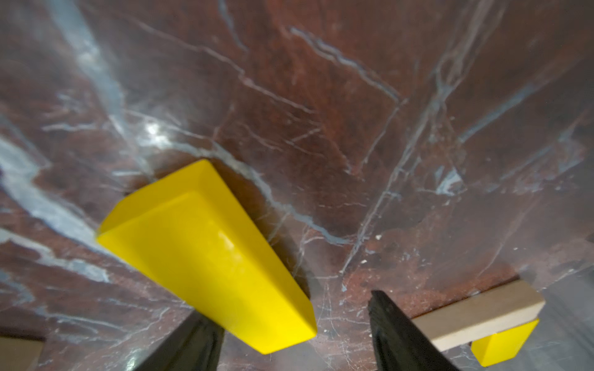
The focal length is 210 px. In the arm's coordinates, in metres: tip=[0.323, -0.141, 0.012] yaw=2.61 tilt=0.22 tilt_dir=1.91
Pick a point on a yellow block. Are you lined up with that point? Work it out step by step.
Yellow block: pixel (180, 228)
Spot straight below the gripper: (296, 302)
Error right in the picture ≈ -0.031 m
Error up in the picture ≈ 0.058 m
Picture right, in the arm's axes = (cos(yaw), sin(yaw)) = (cos(2.61), sin(2.61)) = (-0.862, 0.507)
Picture up, in the arm's axes = (-sin(yaw), cos(yaw)) = (-0.507, -0.862)
Move = error right · picture right + error up · picture up = -0.031 · (-0.862, 0.507) + 0.058 · (-0.507, -0.862) = (-0.003, -0.066) m
New position = tip + move = (0.323, -0.141) + (-0.003, -0.066) = (0.320, -0.207) m
Distance to move = √((-0.003)² + (-0.066)²) = 0.066 m
Lined up (within 0.02 m)? 0.066 ≥ 0.02, so no
